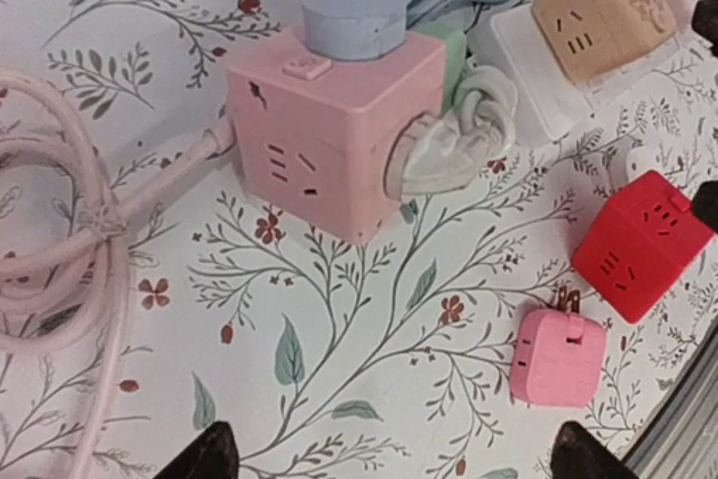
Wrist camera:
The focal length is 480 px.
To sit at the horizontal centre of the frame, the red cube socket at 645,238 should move left.
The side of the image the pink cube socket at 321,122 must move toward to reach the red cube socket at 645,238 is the right.
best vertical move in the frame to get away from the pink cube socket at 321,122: down
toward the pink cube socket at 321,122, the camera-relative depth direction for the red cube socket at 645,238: closer
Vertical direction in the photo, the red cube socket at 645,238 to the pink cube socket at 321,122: up.
